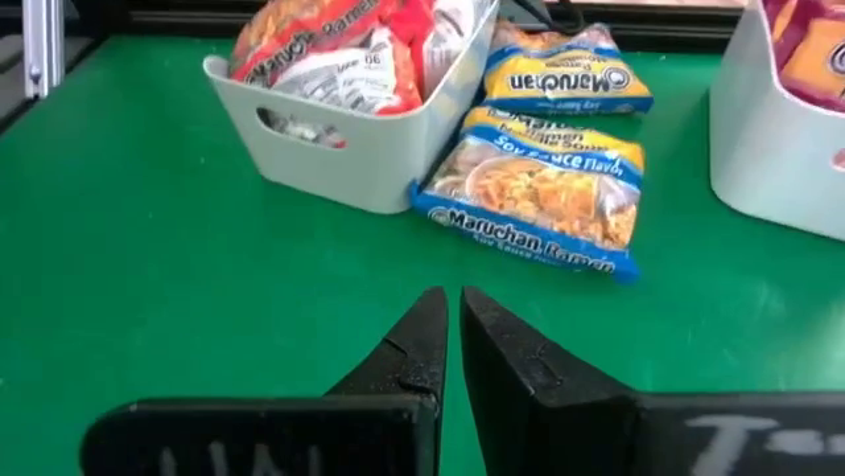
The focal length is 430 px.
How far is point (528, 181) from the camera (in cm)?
25.0
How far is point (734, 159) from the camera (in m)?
0.261
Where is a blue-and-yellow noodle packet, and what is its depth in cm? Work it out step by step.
Location: (532, 187)
Edge pixels: (439, 168), (636, 211)
Size in pixels = sqrt((636 - 439)**2 + (211 - 168)**2) = 202 px
Real size ~ 11.6 cm
Depth = focal length * real size / size in pixels = 430 * 11.6 / 202 = 24.7 cm
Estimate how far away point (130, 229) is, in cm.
27.1
